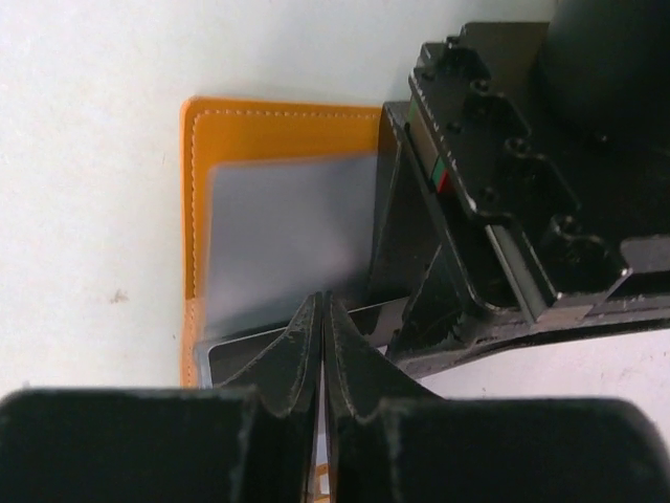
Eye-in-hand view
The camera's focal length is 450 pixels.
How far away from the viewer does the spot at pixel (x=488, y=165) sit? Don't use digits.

Nine centimetres.

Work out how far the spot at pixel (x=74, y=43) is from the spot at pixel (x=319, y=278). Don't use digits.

Ten centimetres.

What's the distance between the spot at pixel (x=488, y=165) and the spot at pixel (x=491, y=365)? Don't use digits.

Eighteen centimetres.

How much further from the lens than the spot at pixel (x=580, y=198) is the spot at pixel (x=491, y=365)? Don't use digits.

Seventeen centimetres.

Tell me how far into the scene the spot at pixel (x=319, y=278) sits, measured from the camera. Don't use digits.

Seventeen centimetres.

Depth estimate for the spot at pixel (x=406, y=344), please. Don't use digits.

Thirteen centimetres.

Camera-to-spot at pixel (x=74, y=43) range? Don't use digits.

Eleven centimetres.

